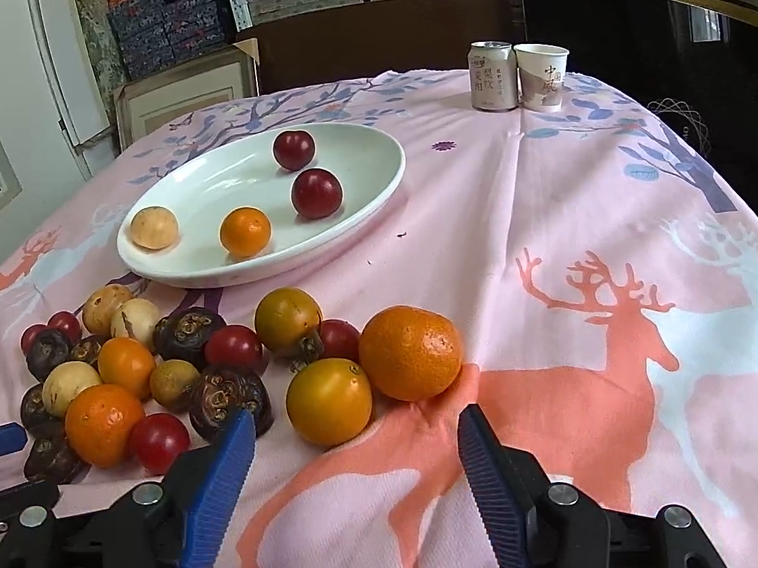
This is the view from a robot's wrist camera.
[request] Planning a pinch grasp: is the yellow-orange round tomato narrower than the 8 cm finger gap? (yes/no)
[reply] Yes.
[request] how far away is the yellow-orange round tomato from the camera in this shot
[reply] 16.6 cm.
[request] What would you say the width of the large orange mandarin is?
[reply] 4.6 cm.
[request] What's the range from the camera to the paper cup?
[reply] 42.3 cm.
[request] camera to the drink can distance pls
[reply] 44.8 cm.
